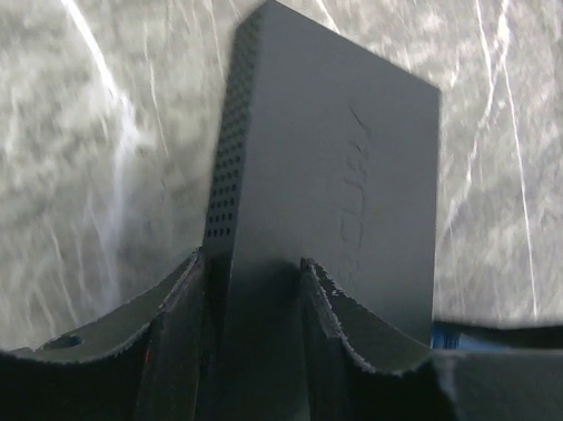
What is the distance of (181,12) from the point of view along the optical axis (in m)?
0.165

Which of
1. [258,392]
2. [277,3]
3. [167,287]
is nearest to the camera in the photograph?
[167,287]

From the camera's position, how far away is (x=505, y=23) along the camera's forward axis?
0.295 metres

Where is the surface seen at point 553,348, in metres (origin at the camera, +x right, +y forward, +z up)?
(0.097, 0.155, -0.049)

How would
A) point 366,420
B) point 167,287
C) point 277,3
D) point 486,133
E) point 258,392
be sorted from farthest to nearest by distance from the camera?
point 486,133
point 277,3
point 258,392
point 167,287
point 366,420

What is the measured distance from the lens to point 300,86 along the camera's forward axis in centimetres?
16.2

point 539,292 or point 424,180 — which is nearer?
point 424,180

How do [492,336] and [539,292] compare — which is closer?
[492,336]

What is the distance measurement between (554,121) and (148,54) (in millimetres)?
297

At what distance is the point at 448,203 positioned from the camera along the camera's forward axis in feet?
0.792

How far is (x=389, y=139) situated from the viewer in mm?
181

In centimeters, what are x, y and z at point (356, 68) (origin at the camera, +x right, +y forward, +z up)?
(3.1, 17.8, 5.8)

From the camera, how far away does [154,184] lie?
0.499 ft

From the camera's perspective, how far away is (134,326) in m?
0.084

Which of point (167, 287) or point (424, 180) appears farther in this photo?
point (424, 180)

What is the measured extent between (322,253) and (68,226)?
8.5 cm

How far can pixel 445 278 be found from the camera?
234 mm

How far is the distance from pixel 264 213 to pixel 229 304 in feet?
0.105

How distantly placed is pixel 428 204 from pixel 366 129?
43mm

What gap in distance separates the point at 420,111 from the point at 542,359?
6.83 inches

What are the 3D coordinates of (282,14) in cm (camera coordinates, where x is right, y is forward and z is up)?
(0.0, 16.3, 7.3)

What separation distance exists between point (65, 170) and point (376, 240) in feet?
0.372

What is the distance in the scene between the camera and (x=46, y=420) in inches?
1.89
